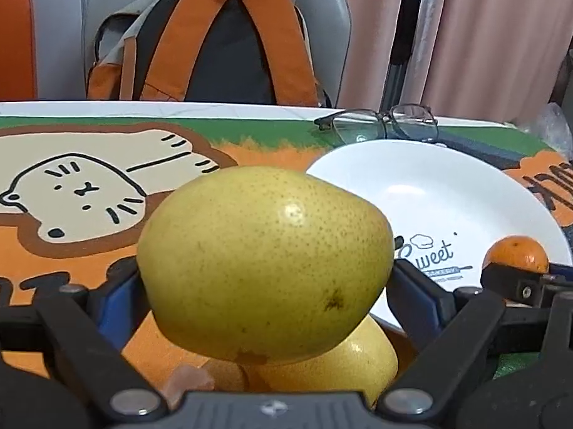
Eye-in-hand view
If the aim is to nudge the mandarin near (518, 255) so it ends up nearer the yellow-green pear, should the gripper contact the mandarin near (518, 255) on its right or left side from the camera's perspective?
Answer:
right
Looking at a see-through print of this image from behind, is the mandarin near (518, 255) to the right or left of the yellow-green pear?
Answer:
left
